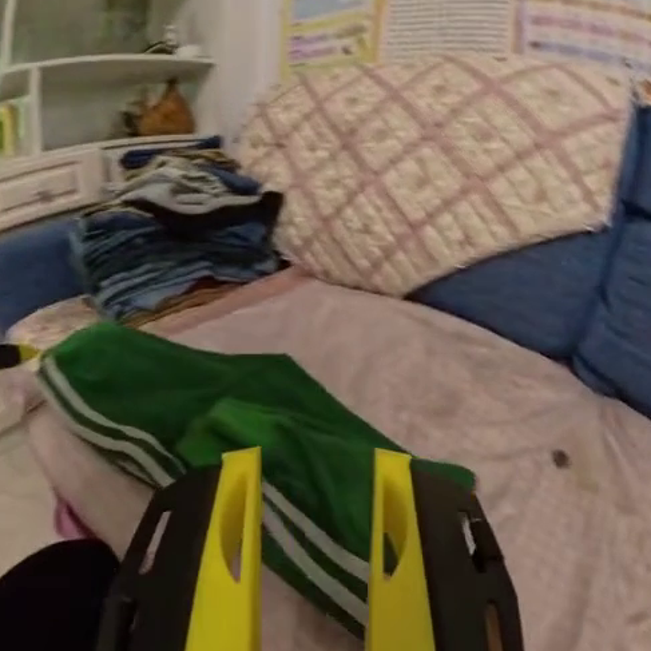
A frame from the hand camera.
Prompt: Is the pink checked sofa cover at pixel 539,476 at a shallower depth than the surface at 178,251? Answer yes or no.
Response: yes

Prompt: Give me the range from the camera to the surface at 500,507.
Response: Depth: 0.364 m.

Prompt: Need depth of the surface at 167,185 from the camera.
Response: 0.854 m from the camera.

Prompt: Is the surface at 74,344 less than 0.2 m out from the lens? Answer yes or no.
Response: no

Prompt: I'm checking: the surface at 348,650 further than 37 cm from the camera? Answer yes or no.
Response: no

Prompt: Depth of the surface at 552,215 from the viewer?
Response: Close to 0.676 m.

